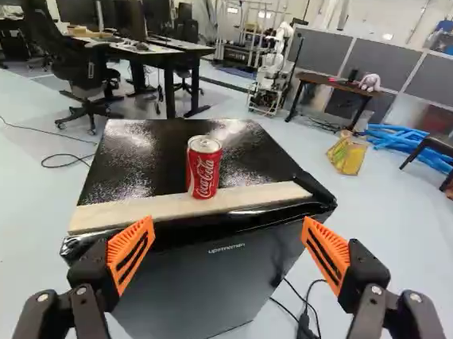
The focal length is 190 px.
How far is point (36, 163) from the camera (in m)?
1.475
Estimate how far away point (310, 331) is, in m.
0.884
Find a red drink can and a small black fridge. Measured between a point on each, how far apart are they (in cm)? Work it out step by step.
Red drink can: at (204, 168), depth ≈ 30.9 cm
Small black fridge: at (203, 282), depth ≈ 42.6 cm
Gap across the image ≈ 24.8 cm
Depth gap = 42.6 - 30.9 = 11.7 cm
Distance = √(gap across the image² + depth gap²) = √(24.8² + 11.7²) = 27.4 cm
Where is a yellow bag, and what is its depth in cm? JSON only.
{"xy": [348, 154], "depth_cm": 191.3}
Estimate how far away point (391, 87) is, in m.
2.646
